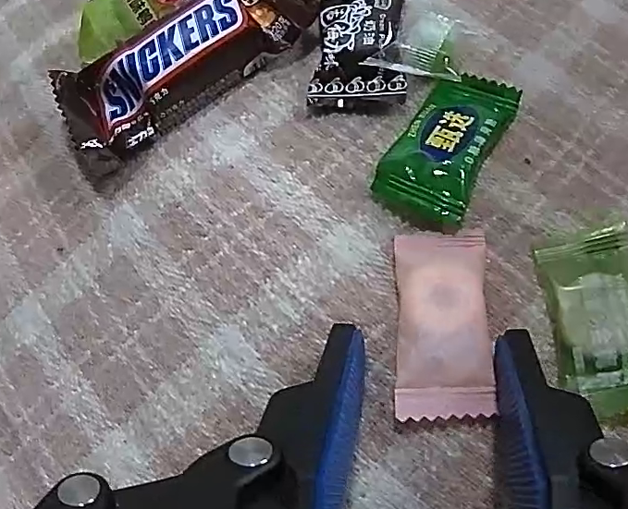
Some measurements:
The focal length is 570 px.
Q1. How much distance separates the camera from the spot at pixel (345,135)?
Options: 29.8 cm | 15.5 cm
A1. 15.5 cm

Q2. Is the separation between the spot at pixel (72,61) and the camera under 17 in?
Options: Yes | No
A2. Yes

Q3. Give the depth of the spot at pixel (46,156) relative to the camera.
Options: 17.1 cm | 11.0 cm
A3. 17.1 cm

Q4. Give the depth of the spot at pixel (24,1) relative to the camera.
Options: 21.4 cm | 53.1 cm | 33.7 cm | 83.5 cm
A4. 21.4 cm

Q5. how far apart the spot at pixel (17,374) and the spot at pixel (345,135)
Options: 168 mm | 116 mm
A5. 116 mm

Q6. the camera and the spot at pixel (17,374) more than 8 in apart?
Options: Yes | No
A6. No

